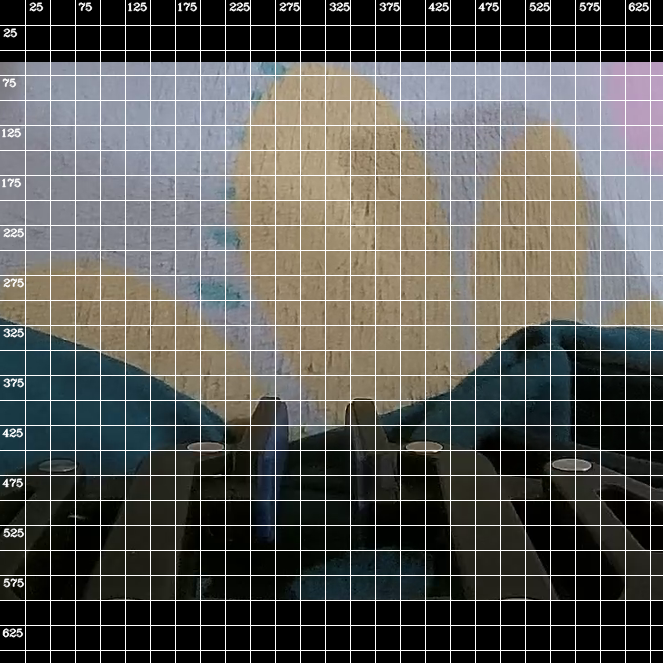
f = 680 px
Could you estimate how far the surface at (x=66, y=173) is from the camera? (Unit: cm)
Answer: 17.0 cm.
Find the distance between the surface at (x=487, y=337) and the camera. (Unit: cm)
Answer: 20.3 cm.
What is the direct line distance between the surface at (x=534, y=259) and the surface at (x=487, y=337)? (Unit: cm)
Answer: 4.0 cm.
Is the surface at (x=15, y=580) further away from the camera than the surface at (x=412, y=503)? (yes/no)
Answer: No.
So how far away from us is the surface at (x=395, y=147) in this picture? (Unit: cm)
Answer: 21.9 cm.
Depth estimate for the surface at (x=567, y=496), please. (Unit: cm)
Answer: 8.4 cm.
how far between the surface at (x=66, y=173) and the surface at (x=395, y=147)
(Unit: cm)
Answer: 10.8 cm.
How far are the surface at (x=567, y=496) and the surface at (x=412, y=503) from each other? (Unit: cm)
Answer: 2.4 cm.
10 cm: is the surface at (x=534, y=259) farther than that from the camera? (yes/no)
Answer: Yes.
